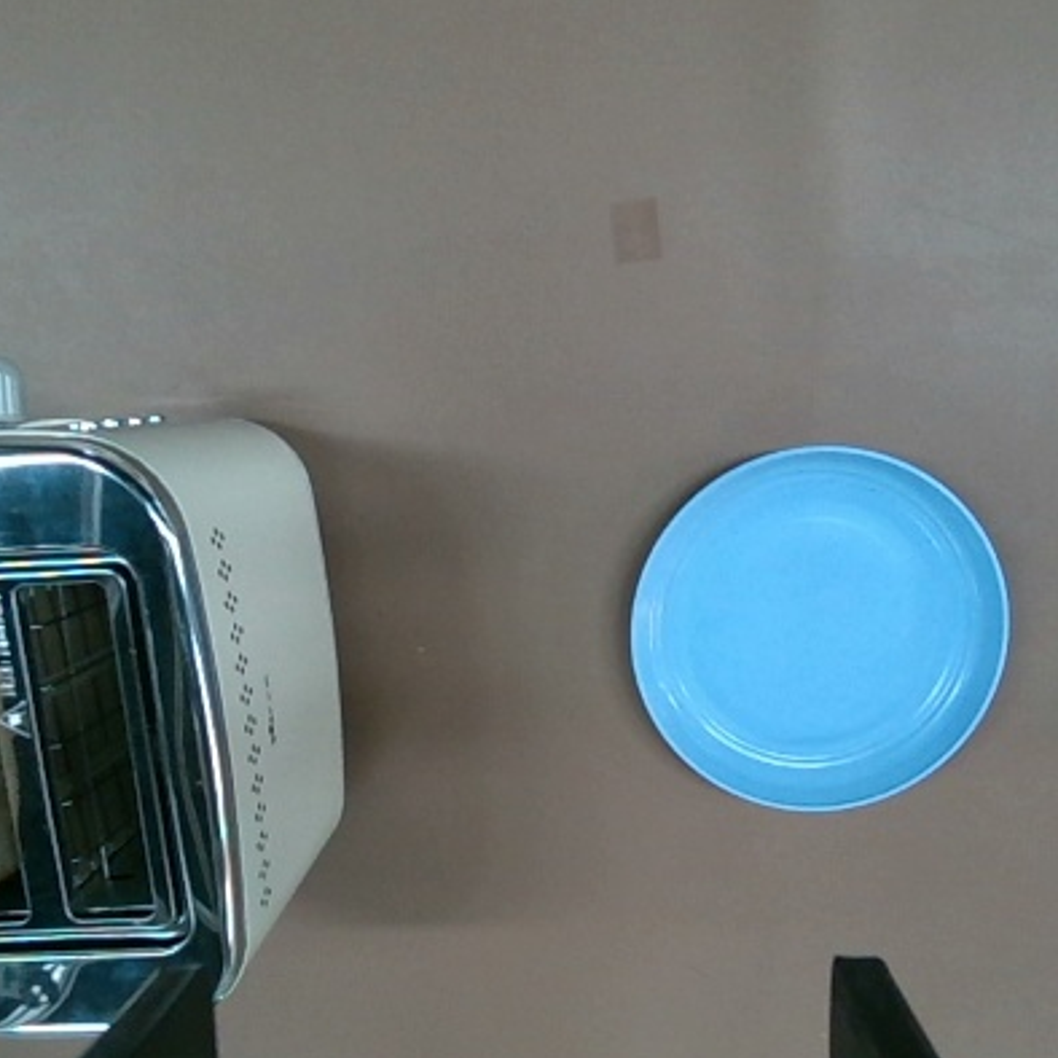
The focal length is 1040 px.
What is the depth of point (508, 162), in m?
0.52
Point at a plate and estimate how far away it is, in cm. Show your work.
Pixel: (823, 613)
Opposite edges: (632, 628), (1008, 628)
Apparent size = 1008 - 632 = 376 px
Physical size: about 19.8 cm
Distance = focal length * physical size / apparent size = 1040 * 19.8 / 376 = 54.8 cm
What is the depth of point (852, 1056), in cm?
13.5
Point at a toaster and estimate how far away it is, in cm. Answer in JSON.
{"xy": [132, 565], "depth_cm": 38.5}
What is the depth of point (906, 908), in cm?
60.2
